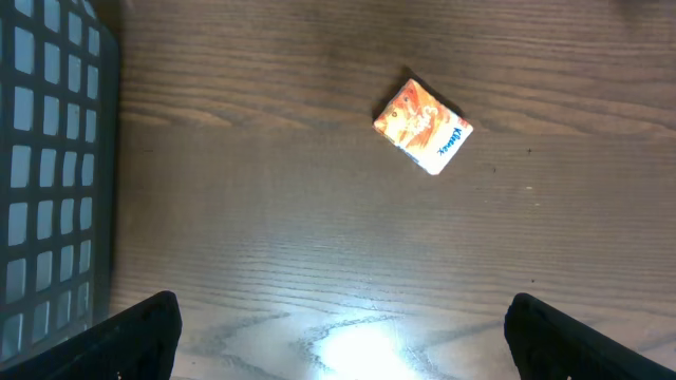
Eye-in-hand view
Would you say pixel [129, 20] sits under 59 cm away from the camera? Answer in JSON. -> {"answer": true}
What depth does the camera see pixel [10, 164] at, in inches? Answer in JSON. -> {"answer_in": 8.1}
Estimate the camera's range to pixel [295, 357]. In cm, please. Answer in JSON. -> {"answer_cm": 34.0}
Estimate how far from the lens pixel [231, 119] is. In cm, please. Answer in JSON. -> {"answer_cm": 33.5}
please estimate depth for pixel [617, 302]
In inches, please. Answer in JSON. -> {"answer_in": 13.1}
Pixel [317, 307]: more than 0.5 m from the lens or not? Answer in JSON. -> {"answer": false}
